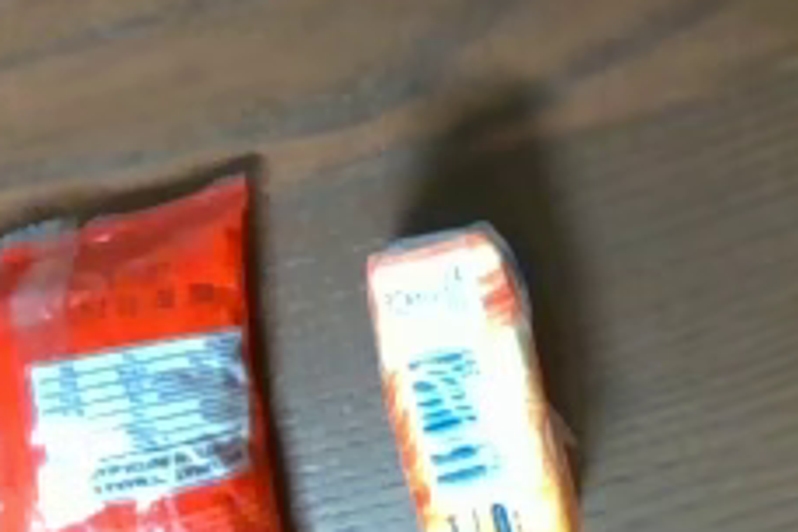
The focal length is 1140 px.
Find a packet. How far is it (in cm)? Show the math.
Pixel: (467, 400)
Edge pixels: (399, 454), (552, 414)
Size in pixels = sqrt((552 - 399)^2 + (454 - 414)^2) = 158 px
Real size ≈ 2.9 cm
Depth = focal length * real size / size in pixels = 1140 * 2.9 / 158 = 20.9 cm
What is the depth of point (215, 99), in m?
0.261
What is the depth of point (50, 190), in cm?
26.3
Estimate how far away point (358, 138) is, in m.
0.260
